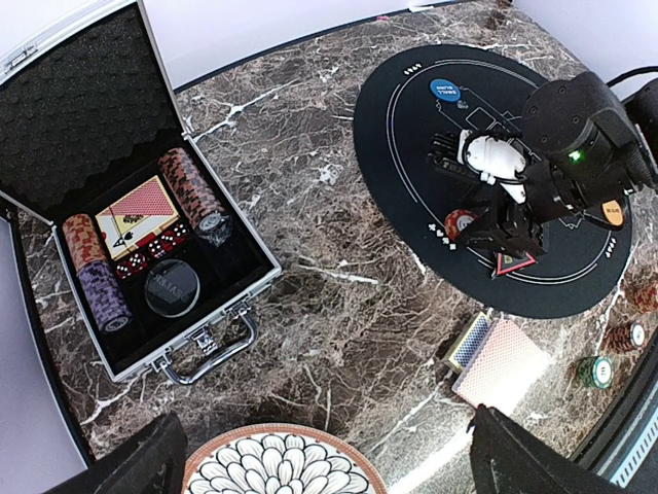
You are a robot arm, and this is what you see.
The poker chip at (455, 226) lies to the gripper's right.
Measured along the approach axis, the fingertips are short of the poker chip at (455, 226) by 29.7 cm.
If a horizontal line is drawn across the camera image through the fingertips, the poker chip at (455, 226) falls above it.
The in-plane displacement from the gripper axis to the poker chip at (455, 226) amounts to 15.0 cm to the right and 4.6 cm down.
